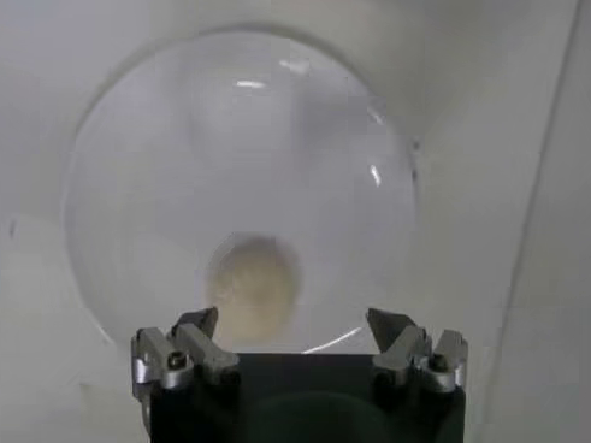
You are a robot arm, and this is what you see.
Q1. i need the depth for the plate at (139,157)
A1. about 33.1 cm

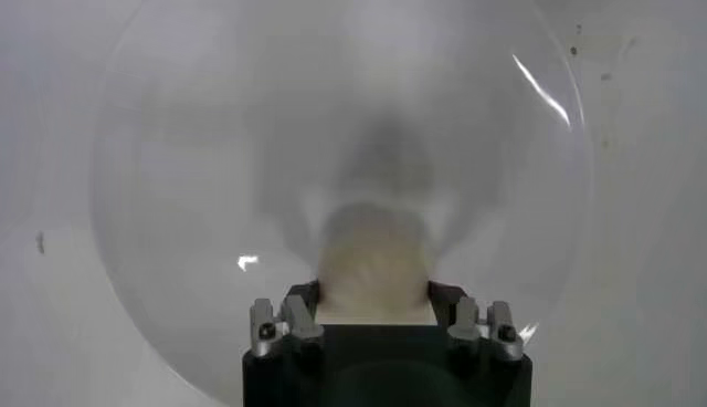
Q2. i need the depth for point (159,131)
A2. about 21.6 cm

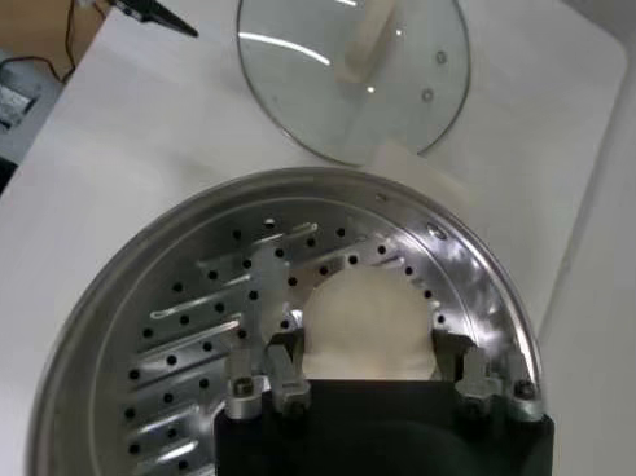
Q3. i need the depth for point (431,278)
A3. about 30.8 cm

